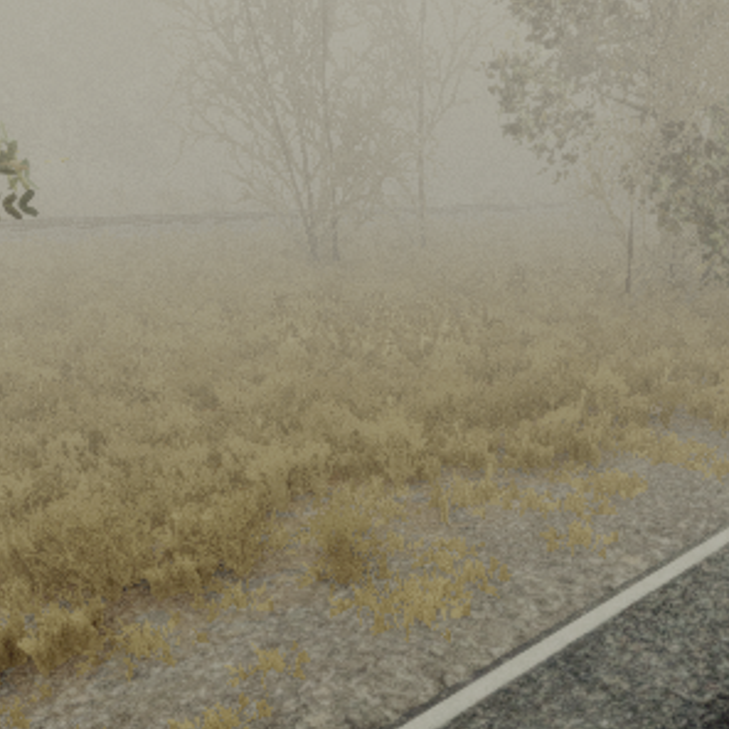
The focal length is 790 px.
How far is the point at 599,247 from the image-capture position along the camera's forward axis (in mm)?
27627

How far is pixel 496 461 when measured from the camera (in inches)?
317

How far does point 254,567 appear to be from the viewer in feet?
20.9

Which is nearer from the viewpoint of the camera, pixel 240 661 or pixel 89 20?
pixel 240 661

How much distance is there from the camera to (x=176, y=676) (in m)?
4.99

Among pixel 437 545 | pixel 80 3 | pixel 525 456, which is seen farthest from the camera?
pixel 80 3

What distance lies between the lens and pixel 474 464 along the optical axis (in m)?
8.22

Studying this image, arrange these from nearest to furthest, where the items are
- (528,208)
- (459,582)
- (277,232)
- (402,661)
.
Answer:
1. (402,661)
2. (459,582)
3. (277,232)
4. (528,208)

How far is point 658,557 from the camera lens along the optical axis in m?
6.00

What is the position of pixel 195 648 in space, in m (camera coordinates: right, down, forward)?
(-1.11, 1.90, 5.27)

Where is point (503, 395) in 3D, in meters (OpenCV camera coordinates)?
(1.71, 0.39, 9.63)

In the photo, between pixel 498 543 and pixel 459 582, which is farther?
pixel 498 543

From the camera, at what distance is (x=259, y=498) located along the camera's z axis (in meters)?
7.16

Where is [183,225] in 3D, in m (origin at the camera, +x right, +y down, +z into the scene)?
(-6.18, -4.65, 32.14)

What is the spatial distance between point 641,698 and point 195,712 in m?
2.61

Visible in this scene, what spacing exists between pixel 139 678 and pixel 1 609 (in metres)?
1.58

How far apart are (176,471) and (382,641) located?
315cm

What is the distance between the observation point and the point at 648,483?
765cm

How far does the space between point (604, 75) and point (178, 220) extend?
17.7m

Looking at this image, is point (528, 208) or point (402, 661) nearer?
point (402, 661)

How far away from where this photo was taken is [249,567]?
243 inches

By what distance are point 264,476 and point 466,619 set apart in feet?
9.84
